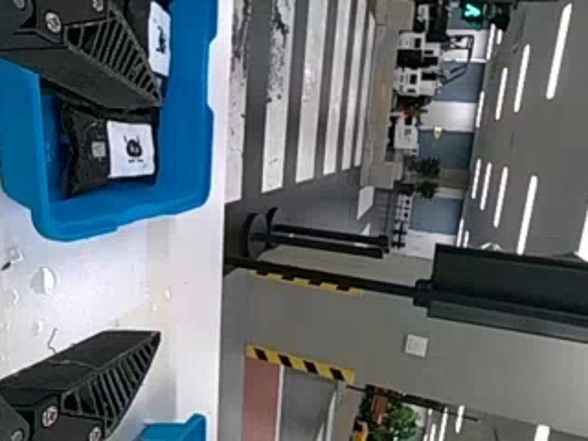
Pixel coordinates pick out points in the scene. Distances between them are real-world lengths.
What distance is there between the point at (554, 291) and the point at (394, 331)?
3.6 ft

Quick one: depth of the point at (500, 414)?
7.6 ft

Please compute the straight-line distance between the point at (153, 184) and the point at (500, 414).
8.6 ft

